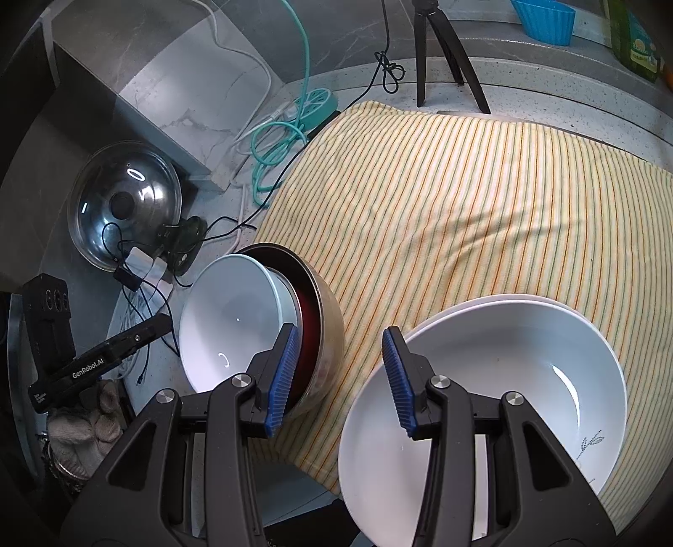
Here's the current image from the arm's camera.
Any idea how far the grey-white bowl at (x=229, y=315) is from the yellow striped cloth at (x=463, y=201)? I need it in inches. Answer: about 8.6 in
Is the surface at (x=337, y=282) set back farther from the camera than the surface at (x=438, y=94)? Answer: no
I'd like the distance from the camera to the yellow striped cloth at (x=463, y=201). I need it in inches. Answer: about 8.1 in
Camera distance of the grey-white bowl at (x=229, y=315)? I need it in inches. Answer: about 7.3 in
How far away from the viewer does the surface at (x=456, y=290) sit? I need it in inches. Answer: about 7.3 in
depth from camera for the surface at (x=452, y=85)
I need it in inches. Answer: about 12.8 in
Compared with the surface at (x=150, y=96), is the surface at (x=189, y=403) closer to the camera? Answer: yes
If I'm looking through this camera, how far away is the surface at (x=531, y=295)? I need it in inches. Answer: about 6.0 in
